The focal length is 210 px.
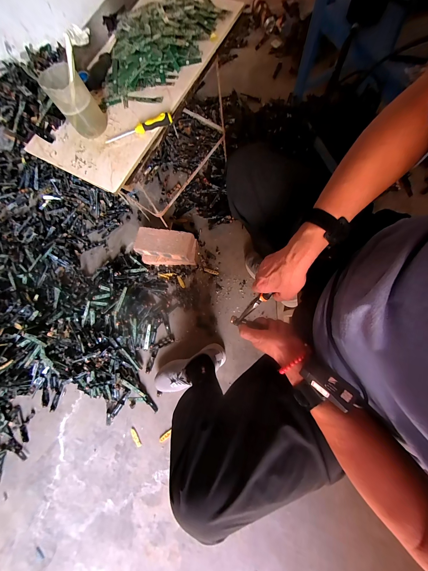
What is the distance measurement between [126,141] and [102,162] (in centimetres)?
7.4

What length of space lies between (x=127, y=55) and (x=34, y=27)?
950 millimetres

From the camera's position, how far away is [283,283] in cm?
35.5

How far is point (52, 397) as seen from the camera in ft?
2.551

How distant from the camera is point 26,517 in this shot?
0.683 m

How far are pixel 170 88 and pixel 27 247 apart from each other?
0.836 meters

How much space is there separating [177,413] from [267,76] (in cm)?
137.7

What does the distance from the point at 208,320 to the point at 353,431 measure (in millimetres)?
570

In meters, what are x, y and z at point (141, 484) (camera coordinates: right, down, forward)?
(-0.234, 0.646, 0.695)

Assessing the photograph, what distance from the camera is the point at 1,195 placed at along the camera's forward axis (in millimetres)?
974

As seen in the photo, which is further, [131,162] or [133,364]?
[133,364]

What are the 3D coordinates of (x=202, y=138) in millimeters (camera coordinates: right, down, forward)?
(-52, -639, 931)

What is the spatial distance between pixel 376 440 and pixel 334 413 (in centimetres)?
4.8

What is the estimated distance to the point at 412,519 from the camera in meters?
0.220

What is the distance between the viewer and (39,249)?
2.926 feet

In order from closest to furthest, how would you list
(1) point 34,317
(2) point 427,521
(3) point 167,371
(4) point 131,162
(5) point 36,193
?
(2) point 427,521
(4) point 131,162
(3) point 167,371
(1) point 34,317
(5) point 36,193

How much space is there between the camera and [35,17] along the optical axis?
2.987 ft

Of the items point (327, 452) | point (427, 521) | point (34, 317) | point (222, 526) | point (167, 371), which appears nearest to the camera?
point (427, 521)

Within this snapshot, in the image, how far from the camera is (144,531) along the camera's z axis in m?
0.663

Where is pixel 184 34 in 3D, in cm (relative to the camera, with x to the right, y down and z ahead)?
(-6.8, -57.6, 49.1)

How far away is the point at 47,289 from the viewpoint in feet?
2.856

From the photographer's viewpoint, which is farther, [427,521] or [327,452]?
[327,452]

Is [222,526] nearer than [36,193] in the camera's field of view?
Yes
